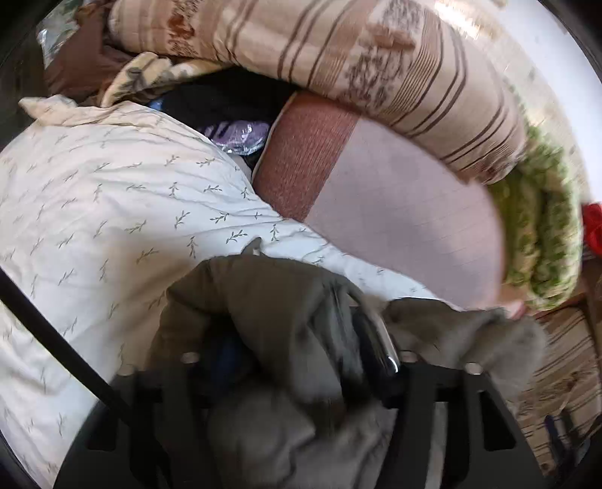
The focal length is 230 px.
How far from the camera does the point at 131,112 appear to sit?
24.9 cm

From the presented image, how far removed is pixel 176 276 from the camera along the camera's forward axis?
0.209 m

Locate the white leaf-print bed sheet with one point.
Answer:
[94,210]

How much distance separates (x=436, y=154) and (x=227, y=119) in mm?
339

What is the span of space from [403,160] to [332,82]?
5.86 inches

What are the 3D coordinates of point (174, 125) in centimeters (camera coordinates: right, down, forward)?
(-19.1, -19.3, 27.6)

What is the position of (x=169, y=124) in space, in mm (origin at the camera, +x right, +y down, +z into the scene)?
(-199, -194, 272)

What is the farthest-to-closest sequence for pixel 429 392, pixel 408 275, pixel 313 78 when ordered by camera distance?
pixel 408 275 > pixel 313 78 > pixel 429 392

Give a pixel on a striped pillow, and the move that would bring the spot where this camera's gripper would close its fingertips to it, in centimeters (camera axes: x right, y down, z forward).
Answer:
(338, 56), offset (4.7, -26.9, 7.1)

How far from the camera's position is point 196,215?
257 mm

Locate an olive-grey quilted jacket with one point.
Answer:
(263, 312)

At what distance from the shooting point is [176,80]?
0.259 meters

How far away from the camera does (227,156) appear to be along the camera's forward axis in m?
0.316

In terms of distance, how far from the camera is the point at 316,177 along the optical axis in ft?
1.014

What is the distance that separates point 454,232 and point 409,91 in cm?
23.6

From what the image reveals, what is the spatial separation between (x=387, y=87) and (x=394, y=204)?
166 mm

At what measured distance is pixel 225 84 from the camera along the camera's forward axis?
29.8 cm

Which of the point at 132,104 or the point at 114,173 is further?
the point at 132,104

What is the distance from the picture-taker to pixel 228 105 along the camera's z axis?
315mm

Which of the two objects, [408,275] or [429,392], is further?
[408,275]

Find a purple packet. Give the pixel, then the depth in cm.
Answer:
(236, 131), 33.4 cm
